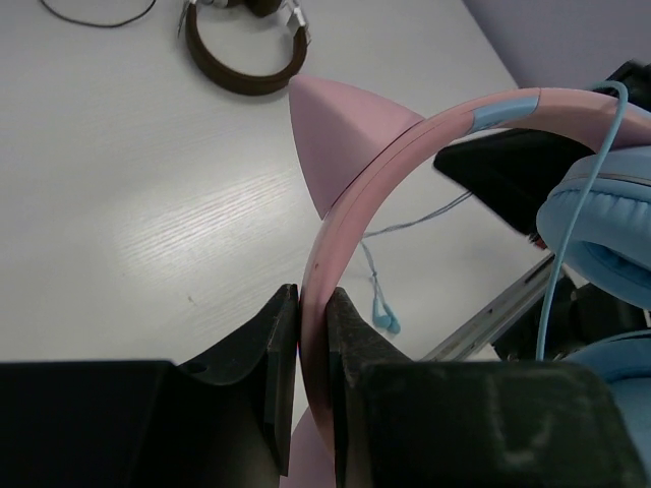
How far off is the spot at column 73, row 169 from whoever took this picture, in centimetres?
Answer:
38.5
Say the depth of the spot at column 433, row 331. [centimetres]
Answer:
49.0
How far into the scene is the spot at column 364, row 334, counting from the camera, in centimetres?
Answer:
9.6
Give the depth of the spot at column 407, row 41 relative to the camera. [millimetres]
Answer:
635
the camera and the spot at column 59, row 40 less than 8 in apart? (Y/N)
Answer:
N
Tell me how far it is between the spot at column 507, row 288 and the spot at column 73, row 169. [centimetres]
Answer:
54.6
